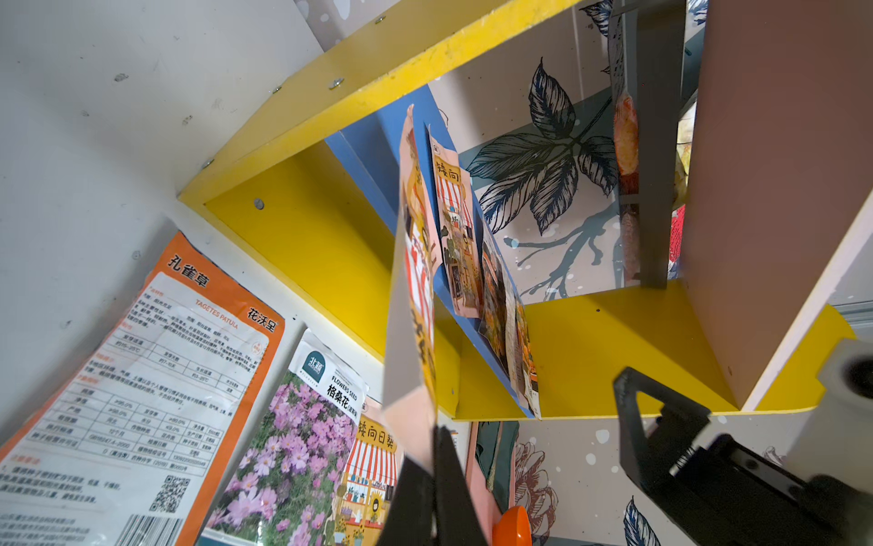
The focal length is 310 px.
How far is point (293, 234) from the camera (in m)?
0.296
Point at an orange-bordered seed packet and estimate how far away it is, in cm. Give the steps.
Location: (141, 354)
Endpoints: (74, 376), (216, 493)
Span in pixels = √((216 - 74)² + (493 - 376)²) = 184 px
Actual span ≈ 10.6 cm
Distance from the camera = focal length · actual span / span in pixels = 310 · 10.6 / 184 = 17.9 cm
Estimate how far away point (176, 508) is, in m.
0.184
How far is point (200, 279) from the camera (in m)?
0.219
